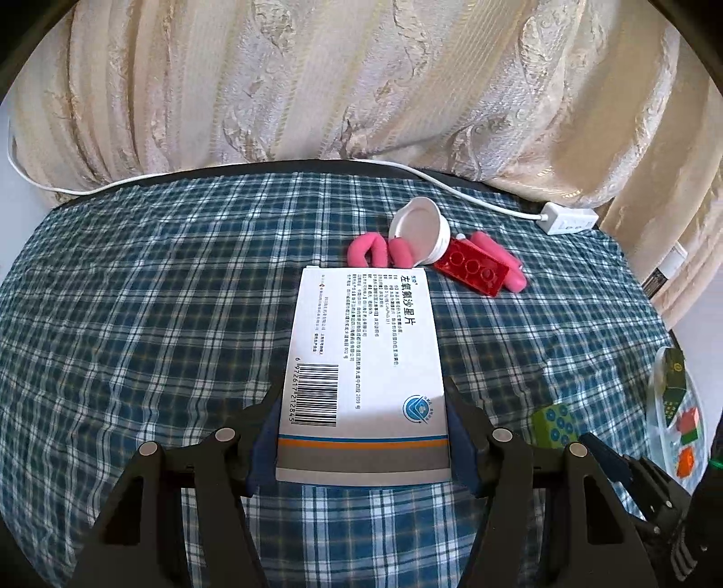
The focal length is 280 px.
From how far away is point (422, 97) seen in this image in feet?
0.91

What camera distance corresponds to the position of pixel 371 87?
275 mm

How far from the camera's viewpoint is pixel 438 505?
0.430 ft

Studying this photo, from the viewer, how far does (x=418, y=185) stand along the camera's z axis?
362mm

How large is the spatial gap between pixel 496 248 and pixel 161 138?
0.49 meters

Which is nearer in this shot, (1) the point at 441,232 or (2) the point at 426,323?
(2) the point at 426,323

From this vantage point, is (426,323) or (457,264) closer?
(426,323)

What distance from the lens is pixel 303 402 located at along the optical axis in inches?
3.87

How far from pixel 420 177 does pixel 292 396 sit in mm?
372

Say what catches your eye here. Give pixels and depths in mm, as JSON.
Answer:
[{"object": "white medicine box", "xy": [362, 362], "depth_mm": 108}]

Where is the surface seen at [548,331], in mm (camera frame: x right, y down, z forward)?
(182, 24, 228)

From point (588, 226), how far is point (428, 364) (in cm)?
51.5

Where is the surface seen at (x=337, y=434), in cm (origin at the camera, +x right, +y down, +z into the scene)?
(-0.9, 4.5, 9.2)

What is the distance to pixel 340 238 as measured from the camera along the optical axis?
10.35 inches

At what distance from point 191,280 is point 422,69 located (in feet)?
1.19

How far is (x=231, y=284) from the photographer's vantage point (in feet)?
0.70

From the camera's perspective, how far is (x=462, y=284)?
248mm

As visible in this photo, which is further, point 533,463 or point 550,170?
point 550,170
